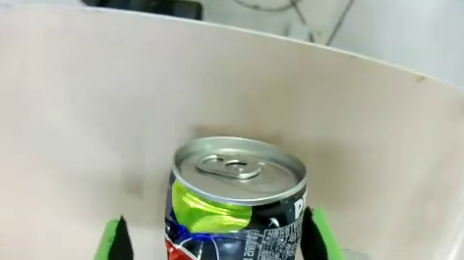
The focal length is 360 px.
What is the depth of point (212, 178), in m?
0.113
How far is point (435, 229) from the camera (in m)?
0.149
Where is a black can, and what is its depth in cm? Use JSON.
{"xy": [233, 235], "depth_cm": 10.7}
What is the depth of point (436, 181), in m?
0.138
